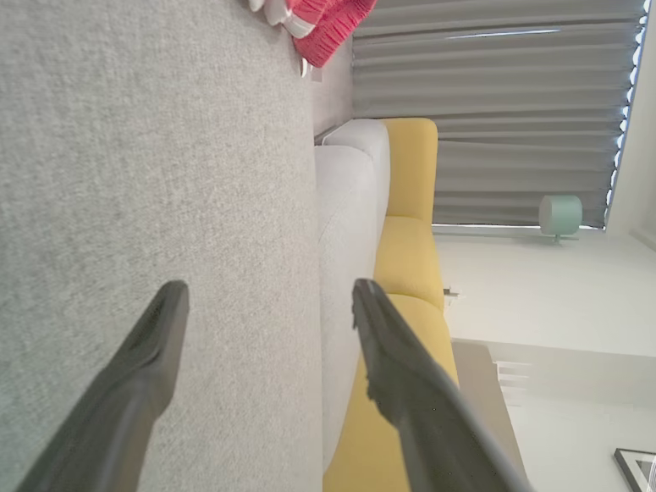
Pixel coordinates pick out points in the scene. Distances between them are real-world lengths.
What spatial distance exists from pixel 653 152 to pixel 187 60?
4.235 meters

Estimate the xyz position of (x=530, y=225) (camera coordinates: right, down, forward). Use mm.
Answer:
(1719, -170, 3808)

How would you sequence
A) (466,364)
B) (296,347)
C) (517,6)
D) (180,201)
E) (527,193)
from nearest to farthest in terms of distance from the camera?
(180,201)
(296,347)
(466,364)
(517,6)
(527,193)

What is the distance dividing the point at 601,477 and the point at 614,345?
62.4 cm

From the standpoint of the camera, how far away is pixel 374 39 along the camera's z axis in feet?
11.435

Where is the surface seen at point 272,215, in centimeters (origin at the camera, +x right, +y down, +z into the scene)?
(-3.4, -1.8, 24.8)

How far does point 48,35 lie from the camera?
9.4cm

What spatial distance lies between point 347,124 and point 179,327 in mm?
2384

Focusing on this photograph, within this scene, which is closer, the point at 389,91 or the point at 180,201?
the point at 180,201

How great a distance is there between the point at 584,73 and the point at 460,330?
2.472 m

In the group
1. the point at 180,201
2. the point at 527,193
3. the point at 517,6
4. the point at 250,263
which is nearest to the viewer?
the point at 180,201

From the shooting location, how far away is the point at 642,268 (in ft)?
9.622

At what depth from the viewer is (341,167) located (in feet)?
4.021

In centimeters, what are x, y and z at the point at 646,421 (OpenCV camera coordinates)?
(139.7, 77.5, 194.5)

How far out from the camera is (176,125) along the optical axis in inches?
5.72

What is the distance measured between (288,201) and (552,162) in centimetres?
386.7

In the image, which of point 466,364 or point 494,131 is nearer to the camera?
point 466,364

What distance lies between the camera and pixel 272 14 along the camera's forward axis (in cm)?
21.4

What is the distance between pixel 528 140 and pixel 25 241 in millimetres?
3972

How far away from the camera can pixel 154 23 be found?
132 millimetres

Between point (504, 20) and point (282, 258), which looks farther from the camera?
point (504, 20)

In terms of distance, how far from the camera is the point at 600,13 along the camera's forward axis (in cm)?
323.8

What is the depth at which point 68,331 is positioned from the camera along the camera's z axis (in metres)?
0.104
